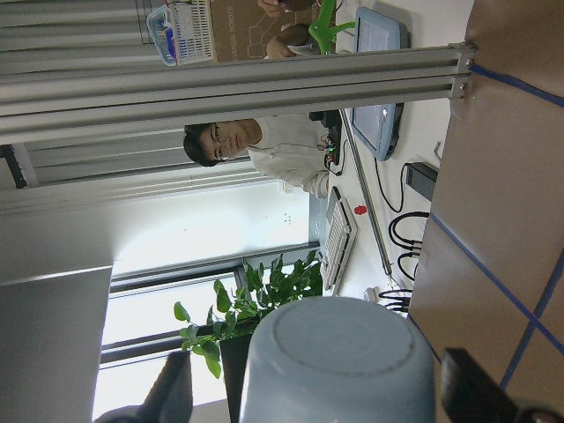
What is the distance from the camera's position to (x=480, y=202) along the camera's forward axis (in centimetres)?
55.2

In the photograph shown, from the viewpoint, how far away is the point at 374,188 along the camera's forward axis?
1052 mm

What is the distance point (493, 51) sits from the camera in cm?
48.8

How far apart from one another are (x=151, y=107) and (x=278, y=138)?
1200 millimetres

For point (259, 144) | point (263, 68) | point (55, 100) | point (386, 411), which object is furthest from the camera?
point (259, 144)

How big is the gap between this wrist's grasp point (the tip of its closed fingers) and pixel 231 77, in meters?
0.370

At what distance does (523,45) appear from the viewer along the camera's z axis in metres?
0.445

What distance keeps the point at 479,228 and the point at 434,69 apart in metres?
0.223

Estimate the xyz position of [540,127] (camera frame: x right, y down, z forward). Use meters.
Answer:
(0.277, -0.091, 0.440)

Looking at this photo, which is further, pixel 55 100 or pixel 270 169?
pixel 270 169

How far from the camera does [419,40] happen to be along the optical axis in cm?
76.7

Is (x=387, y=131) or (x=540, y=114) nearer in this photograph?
(x=540, y=114)

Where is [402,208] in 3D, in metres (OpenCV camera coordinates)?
(0.267, -0.007, 0.924)

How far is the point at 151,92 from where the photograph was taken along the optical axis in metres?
0.435

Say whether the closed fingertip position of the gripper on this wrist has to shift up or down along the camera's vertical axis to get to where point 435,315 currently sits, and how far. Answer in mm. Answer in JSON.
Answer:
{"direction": "down", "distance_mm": 124}

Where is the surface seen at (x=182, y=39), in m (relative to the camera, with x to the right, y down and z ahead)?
(-0.604, -1.031, 2.450)

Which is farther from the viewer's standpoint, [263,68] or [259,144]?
[259,144]

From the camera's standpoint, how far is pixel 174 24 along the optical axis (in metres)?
2.401

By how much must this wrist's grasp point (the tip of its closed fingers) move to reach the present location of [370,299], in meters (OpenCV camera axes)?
(0.234, 0.191, 1.003)

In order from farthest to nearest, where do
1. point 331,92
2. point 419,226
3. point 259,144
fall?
point 259,144 > point 419,226 > point 331,92

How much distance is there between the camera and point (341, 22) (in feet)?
3.654

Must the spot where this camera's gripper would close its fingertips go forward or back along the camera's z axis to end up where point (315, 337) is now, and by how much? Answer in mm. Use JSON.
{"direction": "back", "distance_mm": 29}

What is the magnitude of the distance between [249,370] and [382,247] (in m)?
0.932

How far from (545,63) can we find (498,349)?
37.2 centimetres

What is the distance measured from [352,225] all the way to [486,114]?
0.732 metres

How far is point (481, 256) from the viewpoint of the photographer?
568mm
